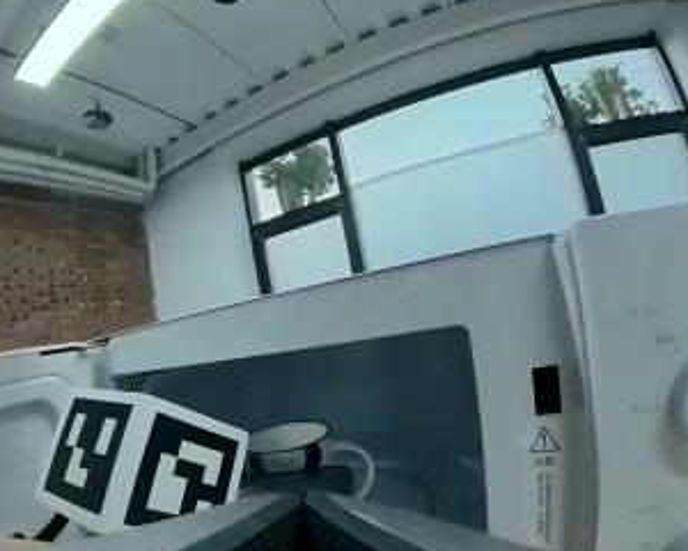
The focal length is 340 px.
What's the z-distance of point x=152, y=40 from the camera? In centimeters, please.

183.8

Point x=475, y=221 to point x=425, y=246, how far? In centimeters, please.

38.0

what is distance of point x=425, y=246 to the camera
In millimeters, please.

2432

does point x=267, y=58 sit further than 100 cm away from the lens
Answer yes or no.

yes

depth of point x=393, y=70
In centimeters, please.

244.1

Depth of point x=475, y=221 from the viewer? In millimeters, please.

2320

